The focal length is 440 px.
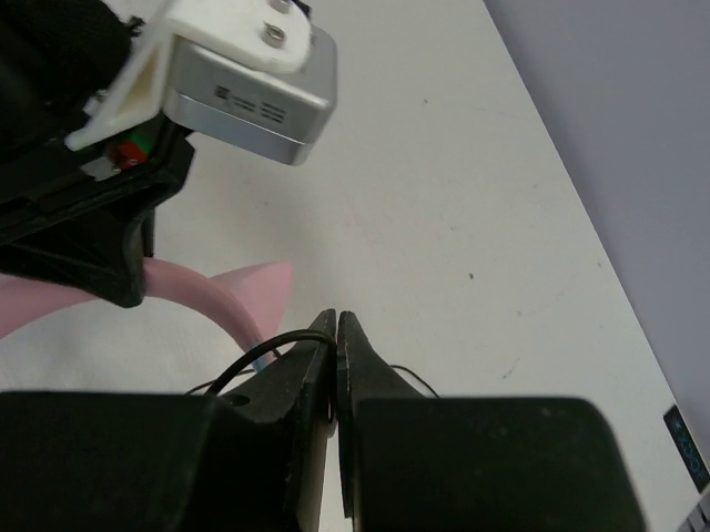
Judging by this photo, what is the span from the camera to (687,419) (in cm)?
56.1

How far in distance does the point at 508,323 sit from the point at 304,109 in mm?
420

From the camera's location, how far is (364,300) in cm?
41.9

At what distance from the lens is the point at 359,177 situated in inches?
17.50

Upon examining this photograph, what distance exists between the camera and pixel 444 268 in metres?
0.462

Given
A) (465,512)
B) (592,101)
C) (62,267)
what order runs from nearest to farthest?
1. (465,512)
2. (62,267)
3. (592,101)

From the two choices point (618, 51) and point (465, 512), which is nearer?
point (465, 512)

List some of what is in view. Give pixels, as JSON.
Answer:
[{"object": "thin black cord", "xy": [266, 347]}]

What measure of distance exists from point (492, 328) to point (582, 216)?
0.716 ft

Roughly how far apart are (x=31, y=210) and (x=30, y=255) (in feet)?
0.162

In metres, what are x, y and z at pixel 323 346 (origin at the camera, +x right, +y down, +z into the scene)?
(-0.008, 0.018, 0.108)

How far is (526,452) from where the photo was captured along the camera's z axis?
0.032m

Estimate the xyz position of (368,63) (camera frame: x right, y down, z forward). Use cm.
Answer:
(1.5, -23.2, 47.9)

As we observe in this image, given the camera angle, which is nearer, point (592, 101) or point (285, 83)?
point (285, 83)

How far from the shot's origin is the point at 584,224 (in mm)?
557

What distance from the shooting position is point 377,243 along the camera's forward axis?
0.437 m

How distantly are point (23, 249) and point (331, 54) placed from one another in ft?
0.505

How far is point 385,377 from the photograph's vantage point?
0.293 ft
